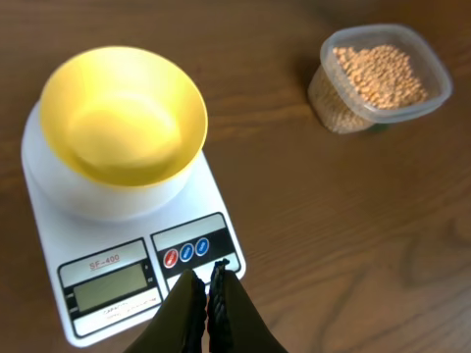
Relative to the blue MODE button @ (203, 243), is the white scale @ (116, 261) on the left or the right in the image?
Left

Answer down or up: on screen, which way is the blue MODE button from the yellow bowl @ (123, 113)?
Down

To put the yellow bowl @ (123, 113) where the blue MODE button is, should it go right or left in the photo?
Right

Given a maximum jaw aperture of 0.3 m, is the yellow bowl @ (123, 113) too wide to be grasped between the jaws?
Nope

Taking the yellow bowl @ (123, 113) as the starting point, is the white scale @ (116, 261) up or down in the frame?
Down

